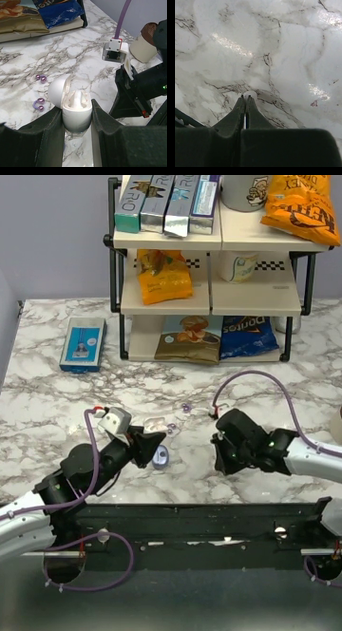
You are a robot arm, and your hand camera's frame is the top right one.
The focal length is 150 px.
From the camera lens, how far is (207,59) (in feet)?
0.560

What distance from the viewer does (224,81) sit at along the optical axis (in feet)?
0.579

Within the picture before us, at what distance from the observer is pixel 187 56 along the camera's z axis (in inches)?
6.85

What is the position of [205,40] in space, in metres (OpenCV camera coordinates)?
(-0.058, -0.047, 0.163)

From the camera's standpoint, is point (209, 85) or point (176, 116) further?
point (176, 116)

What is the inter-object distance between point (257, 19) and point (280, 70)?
0.179 feet

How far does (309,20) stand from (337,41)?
31 millimetres

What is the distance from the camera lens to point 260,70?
16.4 cm

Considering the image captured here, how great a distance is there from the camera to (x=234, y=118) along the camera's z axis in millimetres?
94

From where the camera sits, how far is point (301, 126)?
0.179 metres

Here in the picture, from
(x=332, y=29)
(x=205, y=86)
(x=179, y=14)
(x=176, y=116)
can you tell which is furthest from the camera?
(x=176, y=116)

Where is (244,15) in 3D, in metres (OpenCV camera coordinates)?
(-0.014, -0.066, 0.147)

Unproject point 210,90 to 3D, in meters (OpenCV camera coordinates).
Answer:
(-0.058, 0.009, 0.185)

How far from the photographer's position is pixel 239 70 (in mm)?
168

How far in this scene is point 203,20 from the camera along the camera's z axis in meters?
0.156

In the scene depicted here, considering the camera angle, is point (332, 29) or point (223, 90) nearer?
point (332, 29)

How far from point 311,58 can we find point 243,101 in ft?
0.254

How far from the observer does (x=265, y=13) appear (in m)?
0.143

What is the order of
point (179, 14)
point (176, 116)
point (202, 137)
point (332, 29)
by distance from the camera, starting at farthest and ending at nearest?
point (176, 116) > point (179, 14) > point (332, 29) > point (202, 137)

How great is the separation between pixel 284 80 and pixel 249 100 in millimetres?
46

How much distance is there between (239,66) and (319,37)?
84mm

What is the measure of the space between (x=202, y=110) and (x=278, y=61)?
0.117m

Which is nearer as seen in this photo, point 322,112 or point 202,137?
point 202,137
